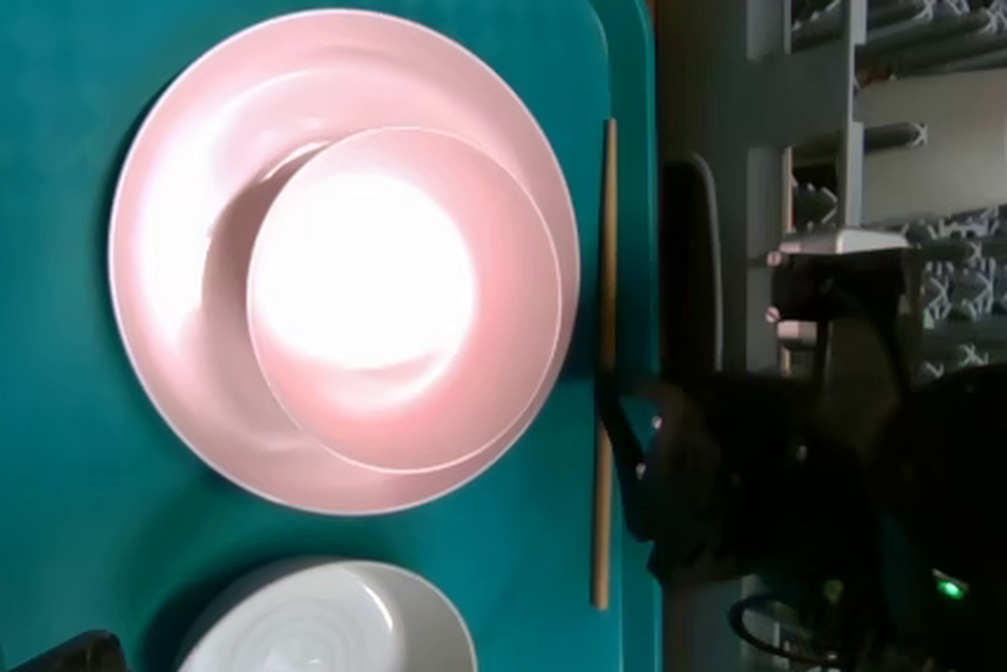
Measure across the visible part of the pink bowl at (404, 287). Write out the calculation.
Physical size ≈ 12.0 cm
Edge pixels: (404, 130), (404, 471)
Size in the image = 471 - 130 = 341 px
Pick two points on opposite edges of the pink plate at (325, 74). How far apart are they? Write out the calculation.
Physical size ≈ 18.1 cm
Edge pixels: (111, 261), (578, 261)
Size in the image = 578 - 111 = 467 px
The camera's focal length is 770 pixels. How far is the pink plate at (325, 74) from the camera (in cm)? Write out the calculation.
Distance from the camera = focal length × physical size / size in the image = 770 × 18.1 / 467 = 29.8 cm
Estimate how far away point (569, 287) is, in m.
0.332
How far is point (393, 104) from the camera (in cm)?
29.7
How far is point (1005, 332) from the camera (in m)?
0.533
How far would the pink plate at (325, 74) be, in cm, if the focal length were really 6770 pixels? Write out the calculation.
Distance from the camera = focal length × physical size / size in the image = 6770 × 18.1 / 467 = 262.4 cm
